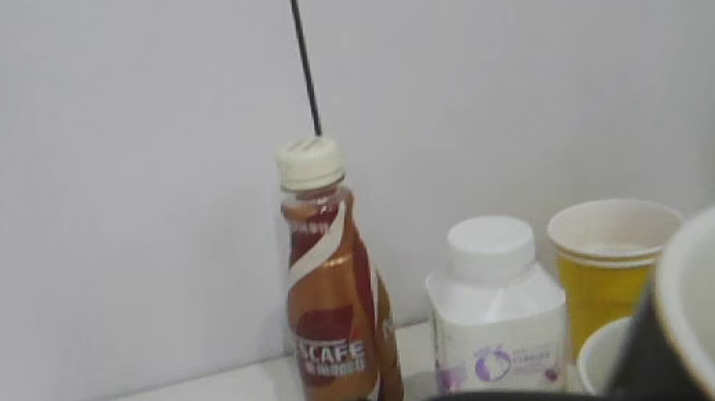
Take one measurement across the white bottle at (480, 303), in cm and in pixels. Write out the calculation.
Actual size ≈ 5.9 cm
Edge pixels: (430, 303), (564, 303)
Size in pixels = 564 - 430 = 134 px
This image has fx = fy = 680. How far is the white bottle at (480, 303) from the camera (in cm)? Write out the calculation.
Depth = focal length · actual size / size in pixels = 680 · 5.9 / 134 = 29.9 cm
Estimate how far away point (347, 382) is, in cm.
35.8
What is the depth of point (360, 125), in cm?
42.0
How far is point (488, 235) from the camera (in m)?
0.305
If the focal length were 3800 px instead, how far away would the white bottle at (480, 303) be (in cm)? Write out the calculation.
Depth = focal length · actual size / size in pixels = 3800 · 5.9 / 134 = 167.3 cm
